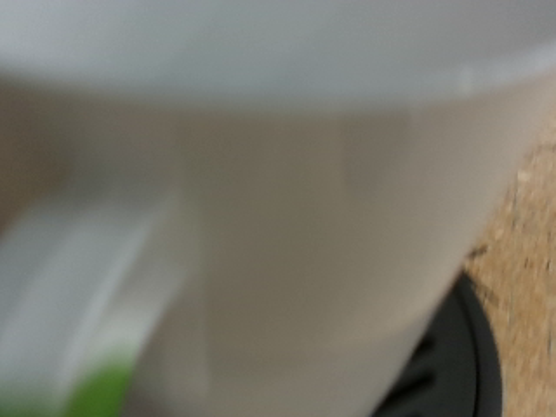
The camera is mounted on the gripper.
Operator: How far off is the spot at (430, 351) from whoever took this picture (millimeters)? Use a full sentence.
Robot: The spot at (430, 351) lies at roughly 111 millimeters from the camera.
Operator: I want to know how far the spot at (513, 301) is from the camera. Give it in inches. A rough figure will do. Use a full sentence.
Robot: From the lens, the spot at (513, 301) is about 6 inches away.
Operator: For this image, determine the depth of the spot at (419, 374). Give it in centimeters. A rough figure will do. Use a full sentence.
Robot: Along the camera's viewing axis, the spot at (419, 374) is 11 centimeters out.
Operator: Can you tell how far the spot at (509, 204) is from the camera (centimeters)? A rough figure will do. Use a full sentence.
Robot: The distance from the camera to the spot at (509, 204) is 19 centimeters.
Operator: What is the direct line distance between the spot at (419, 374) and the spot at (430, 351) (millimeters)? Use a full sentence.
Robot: The direct distance between the spot at (419, 374) and the spot at (430, 351) works out to 6 millimeters.
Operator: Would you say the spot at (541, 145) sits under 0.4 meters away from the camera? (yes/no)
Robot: Yes.
